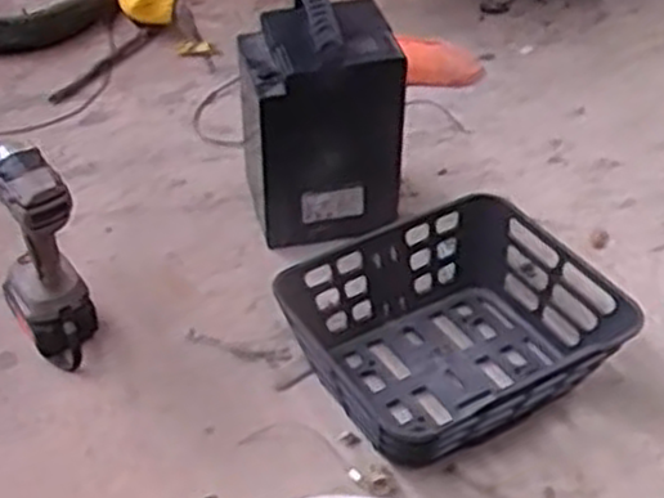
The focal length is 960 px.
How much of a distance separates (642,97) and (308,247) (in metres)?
0.69

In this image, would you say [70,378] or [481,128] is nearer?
[70,378]

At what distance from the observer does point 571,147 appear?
4.983 feet

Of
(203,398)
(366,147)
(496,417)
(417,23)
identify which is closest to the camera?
(496,417)

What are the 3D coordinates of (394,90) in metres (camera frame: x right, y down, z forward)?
(0.075, -0.193, 1.179)

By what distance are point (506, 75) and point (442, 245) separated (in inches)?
23.31

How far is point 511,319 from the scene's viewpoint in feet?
3.93

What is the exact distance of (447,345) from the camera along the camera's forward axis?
117.1 cm

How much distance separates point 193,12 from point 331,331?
84.9 cm

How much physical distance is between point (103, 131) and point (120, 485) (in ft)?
2.10

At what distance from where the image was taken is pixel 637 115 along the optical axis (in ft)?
5.22

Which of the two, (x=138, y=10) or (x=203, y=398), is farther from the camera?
(x=138, y=10)

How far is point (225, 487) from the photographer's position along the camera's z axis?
1.00m

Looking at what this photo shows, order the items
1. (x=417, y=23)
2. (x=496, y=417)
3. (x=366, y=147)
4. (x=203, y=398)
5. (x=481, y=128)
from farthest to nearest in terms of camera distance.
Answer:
(x=417, y=23)
(x=481, y=128)
(x=366, y=147)
(x=203, y=398)
(x=496, y=417)

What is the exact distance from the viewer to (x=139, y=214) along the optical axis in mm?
1321

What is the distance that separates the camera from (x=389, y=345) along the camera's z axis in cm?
116.6

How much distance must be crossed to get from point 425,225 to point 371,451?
0.29 metres

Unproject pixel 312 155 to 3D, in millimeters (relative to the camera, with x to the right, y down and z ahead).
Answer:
(-25, -118, 1205)

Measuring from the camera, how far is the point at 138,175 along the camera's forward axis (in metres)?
1.38

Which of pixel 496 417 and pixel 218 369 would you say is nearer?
pixel 496 417

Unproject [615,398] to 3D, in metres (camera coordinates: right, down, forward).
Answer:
(0.315, 0.166, 1.121)

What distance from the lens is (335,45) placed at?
113.6 centimetres

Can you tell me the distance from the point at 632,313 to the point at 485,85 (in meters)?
0.69
